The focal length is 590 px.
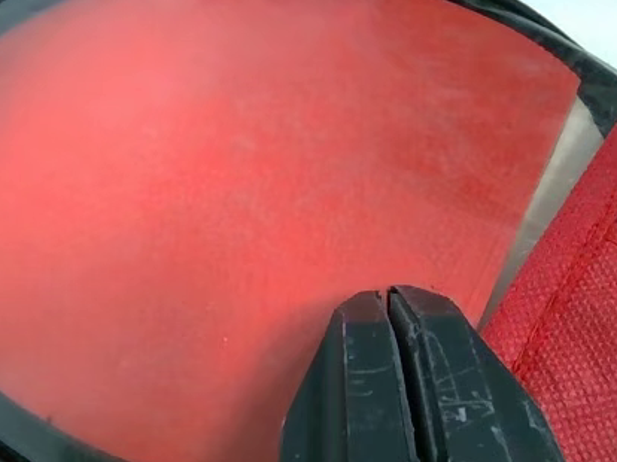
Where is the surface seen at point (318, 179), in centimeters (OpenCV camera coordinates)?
(0.2, -1.1, 12.5)

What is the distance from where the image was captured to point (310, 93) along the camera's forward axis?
0.468 ft

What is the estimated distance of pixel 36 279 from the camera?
4.24 inches

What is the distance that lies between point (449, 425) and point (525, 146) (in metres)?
0.09

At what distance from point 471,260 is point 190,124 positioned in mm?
69

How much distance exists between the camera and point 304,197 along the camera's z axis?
122 millimetres

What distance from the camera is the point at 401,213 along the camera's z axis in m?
0.12

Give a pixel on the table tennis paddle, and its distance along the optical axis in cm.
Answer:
[222,182], 12.4 cm

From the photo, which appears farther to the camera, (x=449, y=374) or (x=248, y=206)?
(x=248, y=206)

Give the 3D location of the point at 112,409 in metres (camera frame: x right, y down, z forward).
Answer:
(-0.031, 0.028, 0.093)

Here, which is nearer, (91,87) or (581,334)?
(581,334)

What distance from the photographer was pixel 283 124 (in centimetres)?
13.5

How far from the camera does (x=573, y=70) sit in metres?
0.15

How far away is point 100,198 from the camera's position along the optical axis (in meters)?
0.12

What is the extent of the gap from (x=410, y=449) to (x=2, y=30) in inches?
5.88

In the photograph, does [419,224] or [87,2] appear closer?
[419,224]

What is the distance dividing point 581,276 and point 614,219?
0.02 metres

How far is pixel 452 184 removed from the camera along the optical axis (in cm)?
12.7
